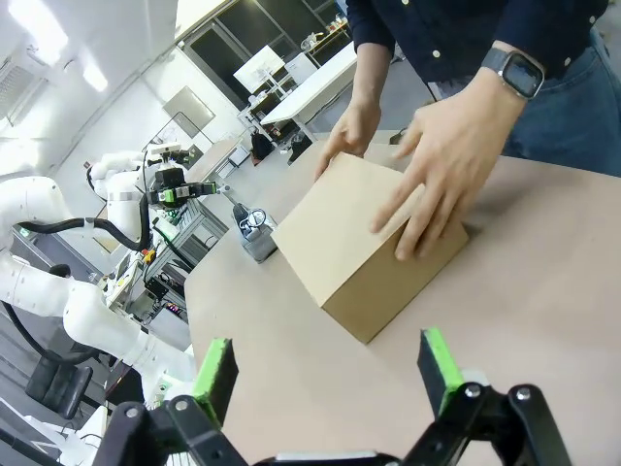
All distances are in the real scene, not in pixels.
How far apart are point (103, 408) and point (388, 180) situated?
3.631 feet

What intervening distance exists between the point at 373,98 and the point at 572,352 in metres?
0.48

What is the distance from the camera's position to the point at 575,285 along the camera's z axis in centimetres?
25.9

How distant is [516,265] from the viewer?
1.059 feet

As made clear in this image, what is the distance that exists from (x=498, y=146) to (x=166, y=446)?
0.35m

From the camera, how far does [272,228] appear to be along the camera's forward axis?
27.90 inches

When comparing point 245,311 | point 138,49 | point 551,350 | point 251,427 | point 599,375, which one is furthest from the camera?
point 138,49

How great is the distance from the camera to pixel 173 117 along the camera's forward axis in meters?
5.19

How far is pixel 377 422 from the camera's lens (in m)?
0.31

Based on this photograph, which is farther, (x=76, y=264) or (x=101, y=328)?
(x=76, y=264)

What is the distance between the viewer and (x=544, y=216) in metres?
0.33

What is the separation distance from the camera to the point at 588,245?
0.27 m

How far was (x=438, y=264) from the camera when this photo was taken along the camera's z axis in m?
0.39

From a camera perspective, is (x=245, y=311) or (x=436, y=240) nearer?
(x=436, y=240)

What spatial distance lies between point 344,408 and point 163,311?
2.19 metres

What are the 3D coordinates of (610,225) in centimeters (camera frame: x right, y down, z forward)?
(29.9, -1.5, 26.0)

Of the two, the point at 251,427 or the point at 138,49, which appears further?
the point at 138,49

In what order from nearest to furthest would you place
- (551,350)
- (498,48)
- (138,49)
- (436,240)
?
(551,350), (498,48), (436,240), (138,49)

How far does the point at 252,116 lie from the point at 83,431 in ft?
14.57

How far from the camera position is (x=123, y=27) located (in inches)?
113.44

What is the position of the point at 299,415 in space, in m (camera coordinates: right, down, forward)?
(-0.014, 0.208, 0.386)

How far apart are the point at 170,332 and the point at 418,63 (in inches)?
91.52

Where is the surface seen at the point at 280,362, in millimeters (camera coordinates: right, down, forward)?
(-43, 172, 477)
